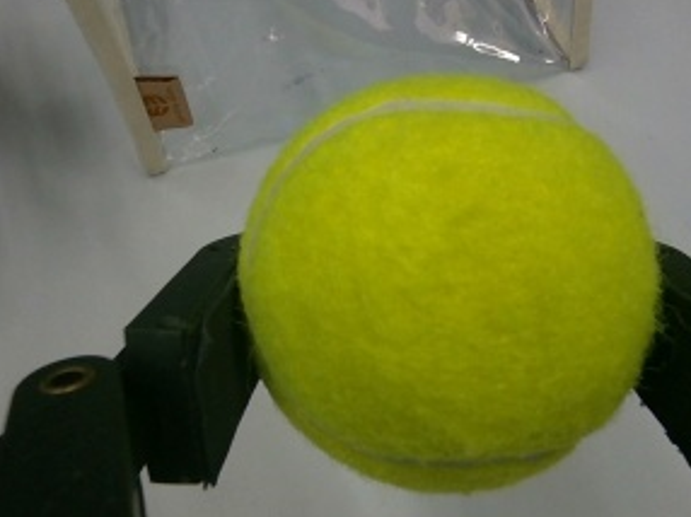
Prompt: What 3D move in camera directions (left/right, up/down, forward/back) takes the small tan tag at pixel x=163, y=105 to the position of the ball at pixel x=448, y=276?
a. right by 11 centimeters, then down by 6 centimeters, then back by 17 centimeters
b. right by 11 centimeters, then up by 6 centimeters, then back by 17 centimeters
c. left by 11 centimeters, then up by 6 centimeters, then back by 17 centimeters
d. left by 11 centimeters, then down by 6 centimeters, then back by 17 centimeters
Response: a

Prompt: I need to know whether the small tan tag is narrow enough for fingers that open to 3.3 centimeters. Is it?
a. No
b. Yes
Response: b

